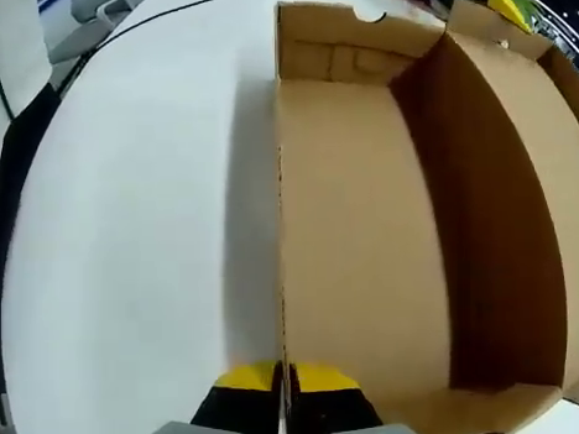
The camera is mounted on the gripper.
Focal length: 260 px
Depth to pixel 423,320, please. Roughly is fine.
156 mm
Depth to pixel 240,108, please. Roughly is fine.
216 mm
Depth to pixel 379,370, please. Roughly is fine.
141 mm
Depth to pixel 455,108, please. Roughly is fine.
175 mm
